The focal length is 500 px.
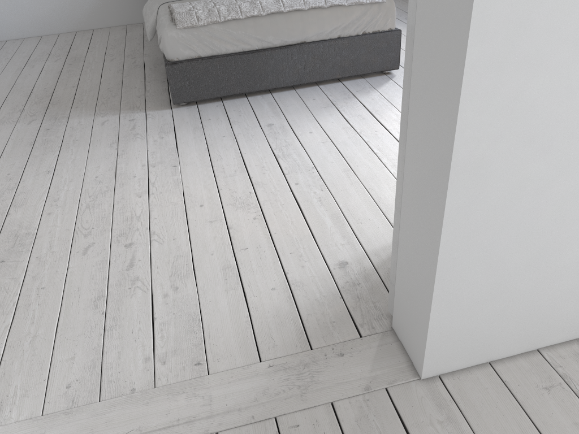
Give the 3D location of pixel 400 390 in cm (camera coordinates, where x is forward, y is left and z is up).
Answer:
(153, -34, -54)

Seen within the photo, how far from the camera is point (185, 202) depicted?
2472mm

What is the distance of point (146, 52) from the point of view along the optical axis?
4.54 metres

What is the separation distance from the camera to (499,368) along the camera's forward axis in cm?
157

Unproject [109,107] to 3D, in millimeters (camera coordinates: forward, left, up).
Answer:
(3532, 1264, 762)

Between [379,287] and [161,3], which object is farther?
[161,3]

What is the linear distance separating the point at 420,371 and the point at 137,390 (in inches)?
35.2

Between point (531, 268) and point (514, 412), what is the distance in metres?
0.43

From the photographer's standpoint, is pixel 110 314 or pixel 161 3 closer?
pixel 110 314

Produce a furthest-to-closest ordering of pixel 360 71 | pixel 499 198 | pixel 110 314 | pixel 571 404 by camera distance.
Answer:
pixel 360 71, pixel 110 314, pixel 571 404, pixel 499 198

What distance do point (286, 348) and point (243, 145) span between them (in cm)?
152

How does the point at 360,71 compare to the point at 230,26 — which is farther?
the point at 360,71

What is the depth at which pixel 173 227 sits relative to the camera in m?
2.30

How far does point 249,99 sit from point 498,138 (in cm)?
257

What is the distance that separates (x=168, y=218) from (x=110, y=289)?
49 centimetres

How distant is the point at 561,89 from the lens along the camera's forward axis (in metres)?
1.07

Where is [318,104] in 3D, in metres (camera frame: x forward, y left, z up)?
(3.34, -0.19, 0.74)

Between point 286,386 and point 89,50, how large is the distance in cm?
422

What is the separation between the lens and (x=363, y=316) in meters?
1.79

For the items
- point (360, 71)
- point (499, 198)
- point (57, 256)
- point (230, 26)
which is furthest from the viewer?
point (360, 71)

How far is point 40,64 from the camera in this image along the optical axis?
4441 millimetres

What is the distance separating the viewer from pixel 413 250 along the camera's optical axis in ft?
4.65

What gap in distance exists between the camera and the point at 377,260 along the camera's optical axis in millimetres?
2023
